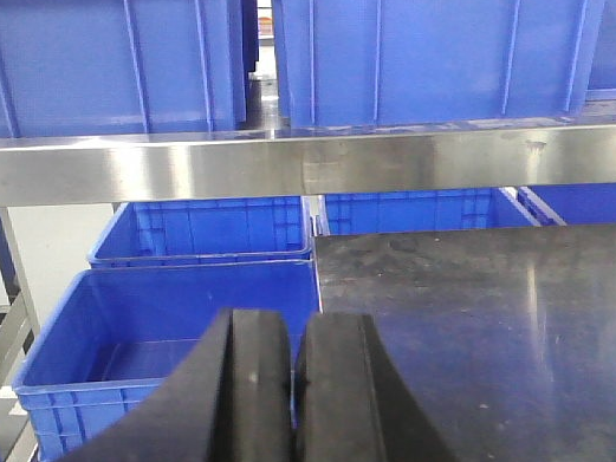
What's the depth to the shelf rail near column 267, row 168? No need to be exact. 57cm from the camera.
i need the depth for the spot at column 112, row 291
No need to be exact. Around 107cm.
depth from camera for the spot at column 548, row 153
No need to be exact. Looks like 58cm.
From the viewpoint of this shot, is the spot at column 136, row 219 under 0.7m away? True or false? False
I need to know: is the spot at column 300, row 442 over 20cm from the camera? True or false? False
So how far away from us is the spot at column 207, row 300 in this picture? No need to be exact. Around 110cm.
